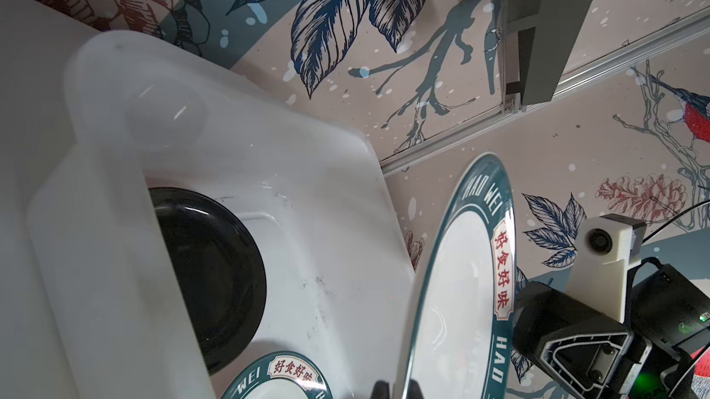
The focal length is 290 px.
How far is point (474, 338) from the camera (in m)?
0.193
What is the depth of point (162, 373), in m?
0.113
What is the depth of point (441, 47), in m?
0.497
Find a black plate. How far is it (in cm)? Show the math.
Position in the image: (209, 241)
Opposite edges: (193, 192), (245, 347)
Size in pixels = sqrt((245 - 193)^2 + (347 - 192)^2) = 163 px
Physical size ≈ 14.1 cm
Depth = focal length * physical size / size in pixels = 290 * 14.1 / 163 = 25.1 cm
